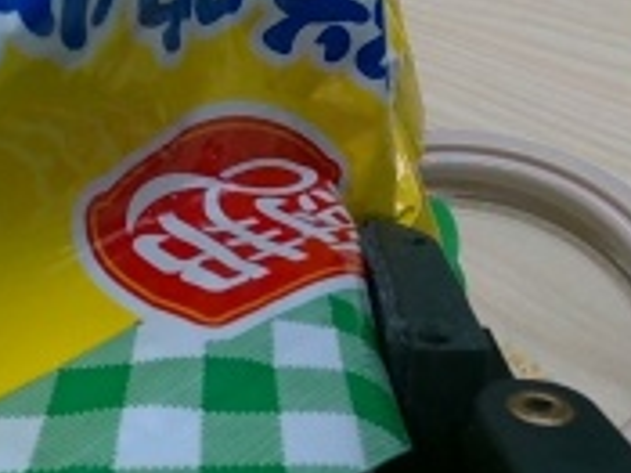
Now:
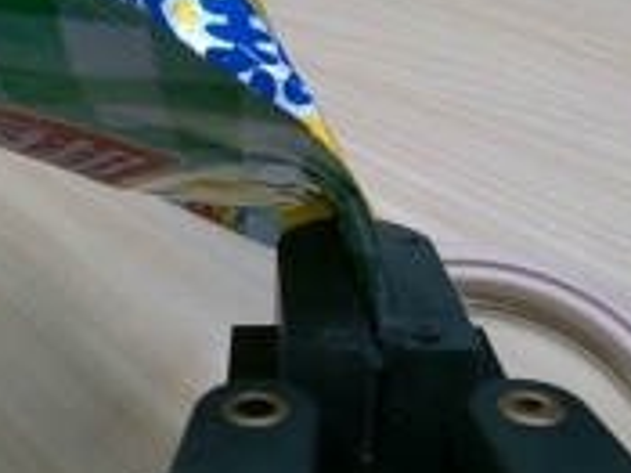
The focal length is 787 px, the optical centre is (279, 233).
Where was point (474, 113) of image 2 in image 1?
[471, 27]
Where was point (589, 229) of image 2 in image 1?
[590, 137]
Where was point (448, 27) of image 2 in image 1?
out of view
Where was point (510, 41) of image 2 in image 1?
out of view
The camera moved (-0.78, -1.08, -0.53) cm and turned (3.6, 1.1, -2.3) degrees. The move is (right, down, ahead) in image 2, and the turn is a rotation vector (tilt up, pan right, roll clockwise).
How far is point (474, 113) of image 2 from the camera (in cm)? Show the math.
Match in image 1: (471, 27)
Lens distortion: small
With the camera's turn undone = (471, 27) rotated by (-3.6, -1.1, 2.3) degrees = (459, 87)
Disparity in y = 87 - 113 = -26 px
Pixels from centre = 87 - 233 = -146 px
Depth = (focal length * move down - pixels from centre * move ahead) / disparity = (787 * (-1.08) - (-146) * (-0.53)) / (-26) = (-849.96 - 77.38) / (-26) = -927.34 / (-26) = 35.7 cm
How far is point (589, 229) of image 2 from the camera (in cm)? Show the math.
Match in image 1: (590, 137)
Lens distortion: small
With the camera's turn undone = (590, 137) rotated by (-3.6, -1.1, 2.3) degrees = (574, 199)
Disparity in y = 199 - 229 = -30 px
Pixels from centre = 199 - 233 = -34 px
Depth = (focal length * move down - pixels from centre * move ahead) / disparity = (787 * (-1.08) - (-34) * (-0.53)) / (-30) = (-849.96 - 18.02) / (-30) = -867.98 / (-30) = 28.9 cm
